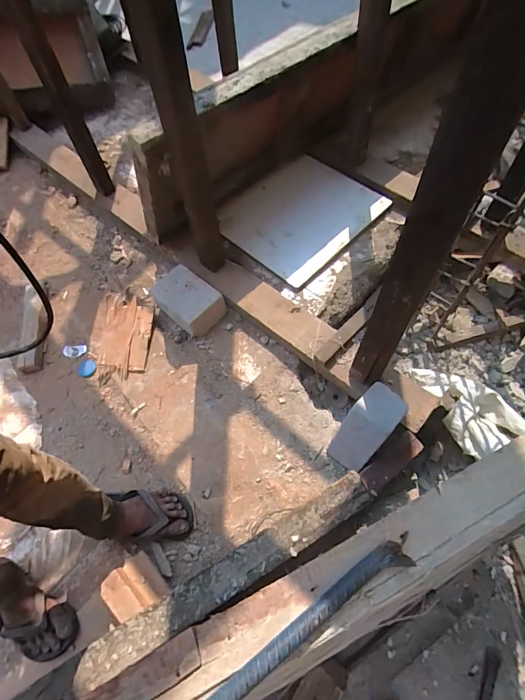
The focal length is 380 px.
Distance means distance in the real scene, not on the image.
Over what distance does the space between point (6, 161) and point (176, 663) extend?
1.82 metres

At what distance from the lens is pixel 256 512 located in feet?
3.02

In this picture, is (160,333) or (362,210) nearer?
(160,333)

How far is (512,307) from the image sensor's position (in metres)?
1.33

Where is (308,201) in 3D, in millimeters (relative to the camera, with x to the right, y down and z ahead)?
(173, -556, 1427)

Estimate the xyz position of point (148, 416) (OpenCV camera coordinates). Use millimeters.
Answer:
(-322, 187, 1073)

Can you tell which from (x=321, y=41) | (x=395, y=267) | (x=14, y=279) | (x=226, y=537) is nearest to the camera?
(x=395, y=267)

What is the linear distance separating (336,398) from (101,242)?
3.319ft

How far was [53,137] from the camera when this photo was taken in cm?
152.6

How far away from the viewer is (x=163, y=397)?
3.562ft

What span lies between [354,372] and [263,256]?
52.5 cm

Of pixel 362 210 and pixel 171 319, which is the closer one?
pixel 171 319

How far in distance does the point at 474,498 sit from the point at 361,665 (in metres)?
0.51

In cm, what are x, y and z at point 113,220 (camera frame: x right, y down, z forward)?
(-54.9, -47.4, 139.4)

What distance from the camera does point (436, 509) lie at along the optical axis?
0.46 m

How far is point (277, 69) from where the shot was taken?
1.09m

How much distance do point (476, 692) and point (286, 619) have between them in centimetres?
61.1

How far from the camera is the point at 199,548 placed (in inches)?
36.01

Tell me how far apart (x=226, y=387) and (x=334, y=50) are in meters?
1.07

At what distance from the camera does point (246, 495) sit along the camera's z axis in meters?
0.94

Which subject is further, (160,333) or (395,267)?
(160,333)

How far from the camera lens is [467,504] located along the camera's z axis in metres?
0.46

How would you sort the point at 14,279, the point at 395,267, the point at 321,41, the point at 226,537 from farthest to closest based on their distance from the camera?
the point at 14,279 > the point at 321,41 > the point at 226,537 > the point at 395,267
